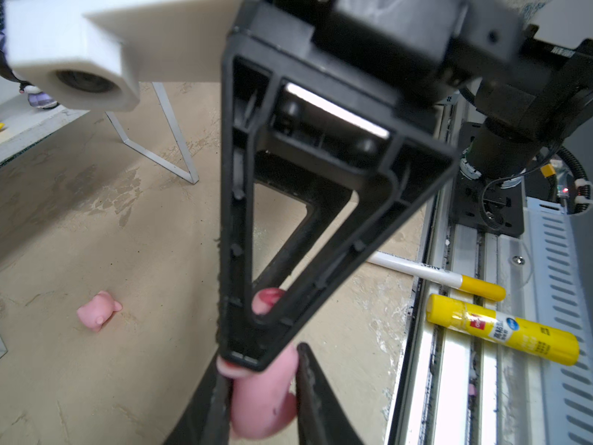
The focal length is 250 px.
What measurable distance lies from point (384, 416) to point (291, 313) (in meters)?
0.20

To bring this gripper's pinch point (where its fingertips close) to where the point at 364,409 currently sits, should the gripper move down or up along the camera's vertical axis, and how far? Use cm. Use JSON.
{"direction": "down", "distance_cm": 9.7}

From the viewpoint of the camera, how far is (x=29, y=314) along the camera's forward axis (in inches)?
10.06

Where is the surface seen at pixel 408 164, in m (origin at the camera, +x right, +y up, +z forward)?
(0.028, 0.014, 0.067)

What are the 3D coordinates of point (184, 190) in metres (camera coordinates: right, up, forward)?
(-0.174, 0.047, 0.364)

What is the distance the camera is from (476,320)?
0.24 metres

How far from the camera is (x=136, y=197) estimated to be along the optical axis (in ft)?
1.17

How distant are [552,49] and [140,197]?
48.6 cm

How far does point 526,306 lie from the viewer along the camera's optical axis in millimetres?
269

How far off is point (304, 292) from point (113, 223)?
0.37 m

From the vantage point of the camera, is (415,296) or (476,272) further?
(476,272)

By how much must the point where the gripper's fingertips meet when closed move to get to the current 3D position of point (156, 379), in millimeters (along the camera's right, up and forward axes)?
(-120, -90, 130)

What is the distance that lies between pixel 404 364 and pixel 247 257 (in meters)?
0.24

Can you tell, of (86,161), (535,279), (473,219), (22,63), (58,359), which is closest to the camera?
(22,63)

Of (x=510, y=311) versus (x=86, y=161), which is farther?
(x=86, y=161)

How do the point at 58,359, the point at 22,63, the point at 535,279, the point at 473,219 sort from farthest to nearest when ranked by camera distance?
the point at 473,219, the point at 535,279, the point at 58,359, the point at 22,63

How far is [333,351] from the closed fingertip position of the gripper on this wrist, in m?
0.17

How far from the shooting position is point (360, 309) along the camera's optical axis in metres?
0.27

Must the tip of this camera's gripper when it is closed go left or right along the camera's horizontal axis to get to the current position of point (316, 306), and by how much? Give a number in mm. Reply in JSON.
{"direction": "right", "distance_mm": 18}

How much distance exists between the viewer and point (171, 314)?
0.26 meters

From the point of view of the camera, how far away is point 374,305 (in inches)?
10.60

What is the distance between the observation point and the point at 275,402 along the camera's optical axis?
0.257 ft

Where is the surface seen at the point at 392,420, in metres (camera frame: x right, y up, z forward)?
(0.077, -0.151, 0.219)

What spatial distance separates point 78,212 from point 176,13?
0.40 m

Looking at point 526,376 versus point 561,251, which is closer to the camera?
point 526,376

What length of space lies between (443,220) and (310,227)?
0.880 ft

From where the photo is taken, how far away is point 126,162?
40.2 cm
